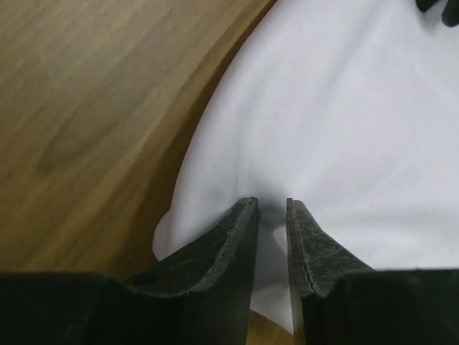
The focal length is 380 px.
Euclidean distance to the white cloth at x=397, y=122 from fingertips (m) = 0.096
